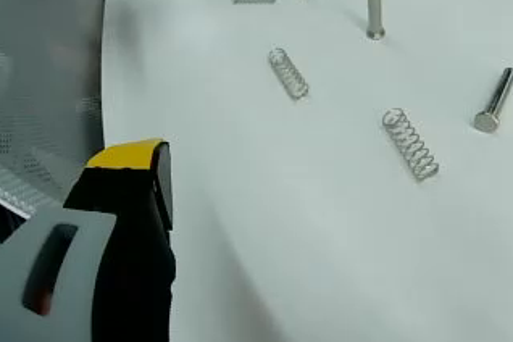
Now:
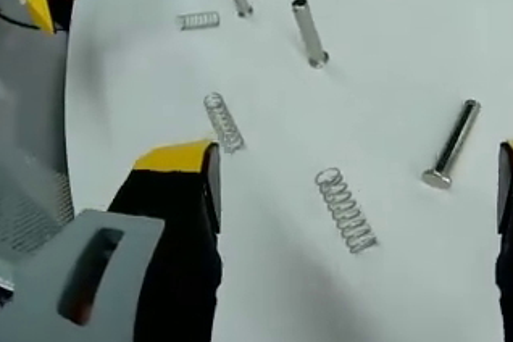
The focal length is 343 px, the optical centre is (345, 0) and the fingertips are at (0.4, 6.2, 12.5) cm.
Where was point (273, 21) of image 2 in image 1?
[329, 2]
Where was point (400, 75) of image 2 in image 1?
[448, 48]
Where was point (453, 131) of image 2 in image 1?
[496, 87]
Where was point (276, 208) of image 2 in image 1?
[347, 143]
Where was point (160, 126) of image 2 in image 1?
[213, 81]
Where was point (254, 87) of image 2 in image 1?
[315, 50]
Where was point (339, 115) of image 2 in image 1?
[398, 73]
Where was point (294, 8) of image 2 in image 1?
out of view
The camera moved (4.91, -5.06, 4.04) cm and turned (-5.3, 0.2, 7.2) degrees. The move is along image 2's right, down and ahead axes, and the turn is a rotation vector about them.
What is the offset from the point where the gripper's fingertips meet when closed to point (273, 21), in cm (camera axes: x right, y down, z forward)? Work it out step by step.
Same point in image 1: (329, 2)
Lens distortion: small
With the camera's turn undone = (329, 2) rotated by (5.3, -0.2, -7.2) degrees = (326, -28)
Disparity in x = 326 − 273 = 53 px
Pixels from centre = 326 − 345 = -19 px
Depth = (focal length × move right − pixels from centre × move ahead) / disparity = (343 × 4.91 − (-19) × 4.04) / 53 = (1684.13 − (-76.76)) / 53 = 1760.89 / 53 = 33.2 cm
Right of the camera = (x − centre x) × depth / focal length = (273 − 345) × 33.2 / 343 = -7.0 cm
Down from the camera = (y − centre y) × depth / focal length = (21 − 0) × 33.2 / 343 = 2.0 cm
Offset = (right, down, depth) − fingertips = (-7.0, 2.0, 33.2) − (0.4, 6.2, 12.5) = (-7.4, -4.2, 20.7) cm
Between the fingers? no
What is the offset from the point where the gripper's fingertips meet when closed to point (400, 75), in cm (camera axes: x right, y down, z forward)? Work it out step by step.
Same point in image 1: (448, 48)
Lens distortion: small
With the camera's turn undone = (448, 48) rotated by (5.3, -0.2, -7.2) degrees = (449, 3)
Disparity in y = 3 − 75 = -72 px
Pixels from centre = 3 − 0 = 3 px
Depth = (focal length × move down − pixels from centre × move ahead) / disparity = (343 × (-5.06) − 3 × 4.04) / (-72) = (-1735.58 − 12.12) / (-72) = -1747.7 / (-72) = 24.3 cm
Right of the camera = (x − centre x) × depth / focal length = (400 − 345) × 24.3 / 343 = 3.9 cm
Down from the camera = (y − centre y) × depth / focal length = (75 − 0) × 24.3 / 343 = 5.3 cm
Offset = (right, down, depth) − fingertips = (3.9, 5.3, 24.3) − (0.4, 6.2, 12.5) = (3.5, -0.9, 11.8) cm
Between the fingers? no
